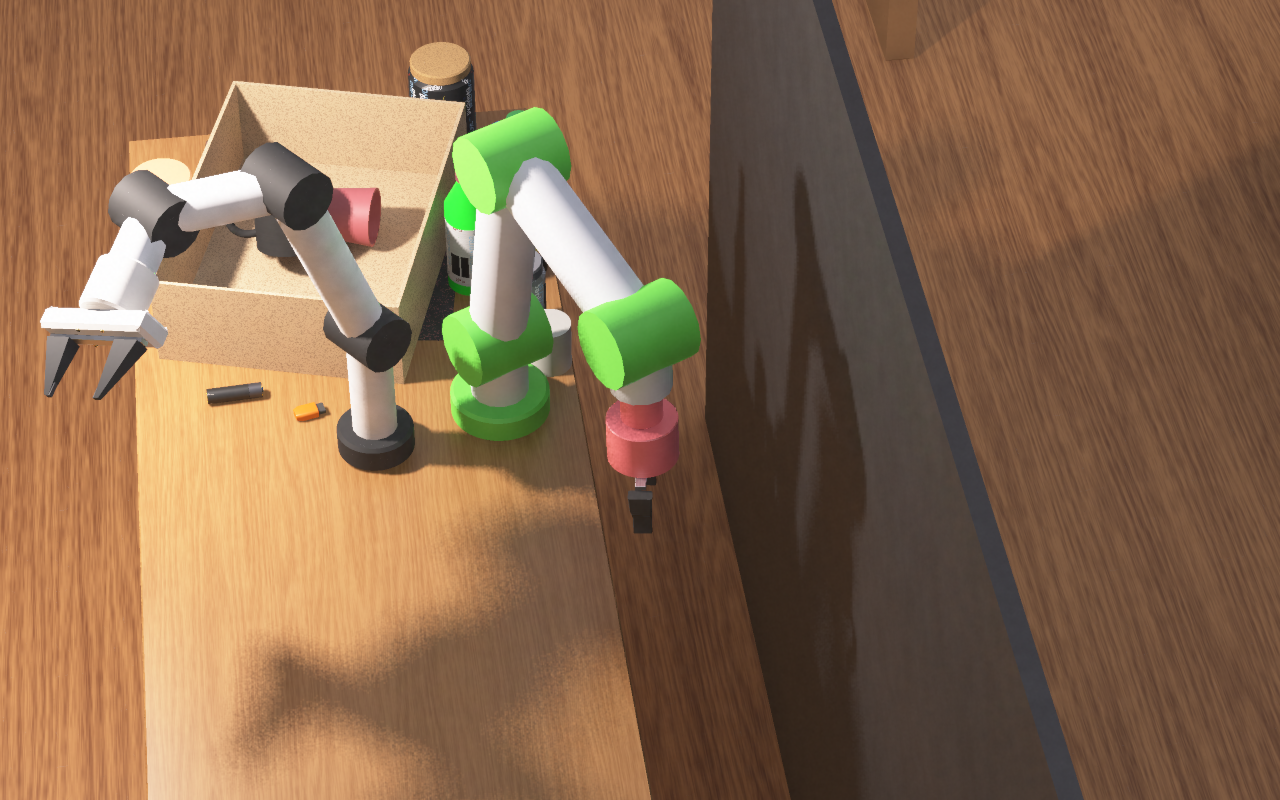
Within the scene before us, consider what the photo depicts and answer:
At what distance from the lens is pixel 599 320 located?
321.8 cm

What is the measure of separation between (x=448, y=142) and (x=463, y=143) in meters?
0.52

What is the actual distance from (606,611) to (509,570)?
12.6cm

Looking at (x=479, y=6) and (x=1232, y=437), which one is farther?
(x=479, y=6)

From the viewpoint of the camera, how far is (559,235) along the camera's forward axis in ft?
10.79

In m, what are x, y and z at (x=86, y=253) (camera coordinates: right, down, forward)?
(-0.858, -0.227, 4.823)

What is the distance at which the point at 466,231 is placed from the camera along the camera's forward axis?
3754mm

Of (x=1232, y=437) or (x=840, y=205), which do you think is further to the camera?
(x=1232, y=437)

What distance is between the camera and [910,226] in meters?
4.87

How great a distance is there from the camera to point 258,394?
12.060ft

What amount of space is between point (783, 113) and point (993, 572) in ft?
3.33

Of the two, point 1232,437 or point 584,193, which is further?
point 584,193

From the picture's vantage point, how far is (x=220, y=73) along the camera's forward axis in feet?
16.95

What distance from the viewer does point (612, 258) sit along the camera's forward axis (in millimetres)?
3275

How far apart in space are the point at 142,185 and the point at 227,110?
0.66 m

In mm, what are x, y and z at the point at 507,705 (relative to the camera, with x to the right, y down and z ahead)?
(-142, 327, 3327)

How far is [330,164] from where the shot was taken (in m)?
4.01
